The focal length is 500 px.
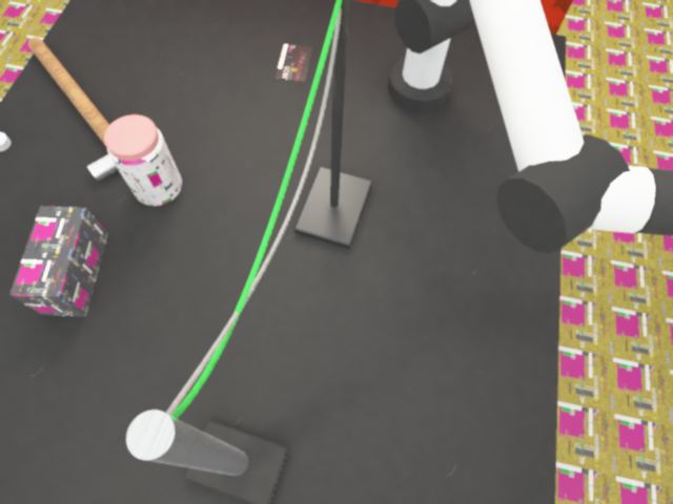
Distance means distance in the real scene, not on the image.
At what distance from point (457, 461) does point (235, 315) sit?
0.377 meters

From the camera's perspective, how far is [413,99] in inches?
32.60

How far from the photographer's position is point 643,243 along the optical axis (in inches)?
61.24

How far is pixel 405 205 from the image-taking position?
77.4cm

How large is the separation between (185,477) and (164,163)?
413 millimetres

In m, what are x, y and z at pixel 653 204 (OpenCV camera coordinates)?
(0.286, -0.043, 0.447)

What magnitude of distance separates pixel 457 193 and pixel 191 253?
420 mm

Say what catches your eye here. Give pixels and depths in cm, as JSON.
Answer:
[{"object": "box", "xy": [60, 261], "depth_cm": 63.3}, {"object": "card", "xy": [293, 63], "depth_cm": 89.9}, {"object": "jar", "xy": [143, 160], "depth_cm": 66.5}, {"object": "hammer", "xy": [79, 101], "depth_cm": 81.8}]

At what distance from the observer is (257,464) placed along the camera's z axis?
0.593 meters

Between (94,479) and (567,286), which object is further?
(567,286)

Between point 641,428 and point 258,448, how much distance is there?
3.845ft

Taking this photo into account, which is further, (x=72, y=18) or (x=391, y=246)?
(x=72, y=18)

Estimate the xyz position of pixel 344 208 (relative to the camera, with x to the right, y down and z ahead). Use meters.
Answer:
(0.012, -0.066, 0.751)

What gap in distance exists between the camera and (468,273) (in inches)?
28.55

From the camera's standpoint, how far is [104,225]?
74.6 cm

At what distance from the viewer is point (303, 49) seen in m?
0.914

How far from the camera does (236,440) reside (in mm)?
604

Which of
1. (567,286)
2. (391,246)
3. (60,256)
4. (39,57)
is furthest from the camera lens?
(567,286)
